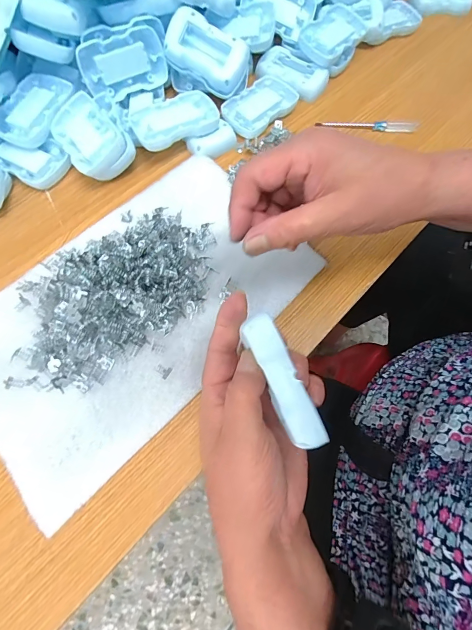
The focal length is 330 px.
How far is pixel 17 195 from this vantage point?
1.156 feet

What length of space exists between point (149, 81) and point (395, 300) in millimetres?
467

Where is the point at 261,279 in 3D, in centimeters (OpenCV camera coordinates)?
(2.5, -3.4, 31.1)

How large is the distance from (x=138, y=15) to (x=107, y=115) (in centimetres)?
11.2

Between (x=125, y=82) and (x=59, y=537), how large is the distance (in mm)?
432

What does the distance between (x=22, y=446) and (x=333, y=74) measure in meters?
0.522

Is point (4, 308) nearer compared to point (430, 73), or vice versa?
point (4, 308)

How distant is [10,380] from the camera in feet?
0.912

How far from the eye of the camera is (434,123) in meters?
0.397

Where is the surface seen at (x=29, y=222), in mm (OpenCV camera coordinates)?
(-205, -93, 341)

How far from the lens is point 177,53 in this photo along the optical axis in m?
0.349

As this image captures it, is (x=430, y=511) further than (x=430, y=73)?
No

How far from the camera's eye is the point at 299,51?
39.7 cm

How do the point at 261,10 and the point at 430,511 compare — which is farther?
the point at 261,10

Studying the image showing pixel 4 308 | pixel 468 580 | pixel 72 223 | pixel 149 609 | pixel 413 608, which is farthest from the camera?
pixel 149 609

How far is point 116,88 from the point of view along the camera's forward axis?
1.202ft

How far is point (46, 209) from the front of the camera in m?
0.346

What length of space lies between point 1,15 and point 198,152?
8.02 inches

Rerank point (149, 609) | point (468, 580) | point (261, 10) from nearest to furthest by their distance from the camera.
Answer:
1. point (468, 580)
2. point (261, 10)
3. point (149, 609)

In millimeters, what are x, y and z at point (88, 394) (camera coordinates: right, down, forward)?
(-117, 63, 278)

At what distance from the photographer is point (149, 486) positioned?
0.266 m

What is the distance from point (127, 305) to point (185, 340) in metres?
0.056

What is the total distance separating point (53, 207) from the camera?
347 millimetres
